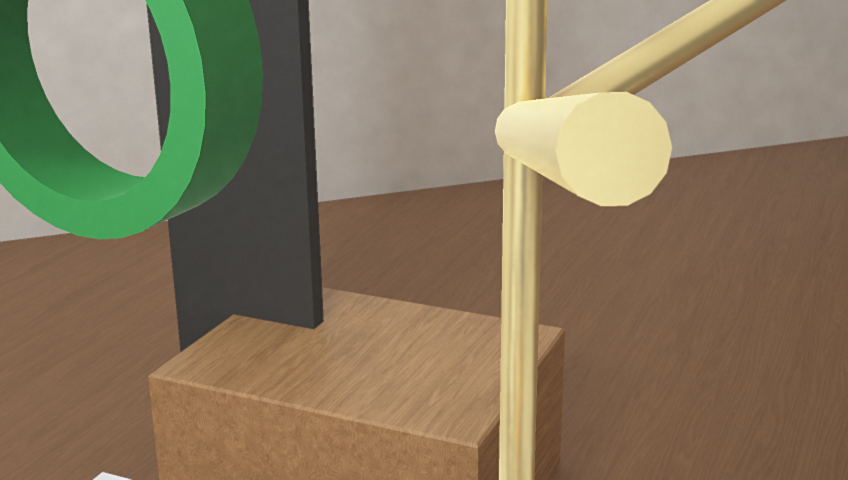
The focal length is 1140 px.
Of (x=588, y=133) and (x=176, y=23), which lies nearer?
(x=588, y=133)

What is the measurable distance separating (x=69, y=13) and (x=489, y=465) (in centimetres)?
179.8

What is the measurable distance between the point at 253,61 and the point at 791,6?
348.8 cm

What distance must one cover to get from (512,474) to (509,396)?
0.067 ft

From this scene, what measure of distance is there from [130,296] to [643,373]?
116.8 cm

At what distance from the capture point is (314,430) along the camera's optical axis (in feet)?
5.259

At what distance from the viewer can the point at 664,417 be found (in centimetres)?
206.3

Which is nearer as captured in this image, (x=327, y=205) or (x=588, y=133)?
(x=588, y=133)

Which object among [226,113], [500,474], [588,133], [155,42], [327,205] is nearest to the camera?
[588,133]

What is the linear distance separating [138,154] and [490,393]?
165.2 cm

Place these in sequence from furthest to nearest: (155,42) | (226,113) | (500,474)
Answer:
(155,42)
(226,113)
(500,474)

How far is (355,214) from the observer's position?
3097 millimetres

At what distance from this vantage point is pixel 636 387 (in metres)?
2.169

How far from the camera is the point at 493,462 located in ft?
5.156

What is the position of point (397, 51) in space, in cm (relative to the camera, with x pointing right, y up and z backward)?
(-7.3, 51.8, -312.7)

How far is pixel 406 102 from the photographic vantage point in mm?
3187

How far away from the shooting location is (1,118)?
33.3 centimetres

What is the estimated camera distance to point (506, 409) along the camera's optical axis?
0.263 metres

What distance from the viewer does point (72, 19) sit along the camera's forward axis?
2.811 m

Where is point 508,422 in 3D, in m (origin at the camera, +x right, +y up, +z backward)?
(0.020, -0.042, -0.264)

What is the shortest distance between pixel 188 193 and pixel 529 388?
108mm

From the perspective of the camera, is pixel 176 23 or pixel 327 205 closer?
pixel 176 23

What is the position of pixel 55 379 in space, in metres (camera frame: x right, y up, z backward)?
(-0.720, -0.273, -2.225)
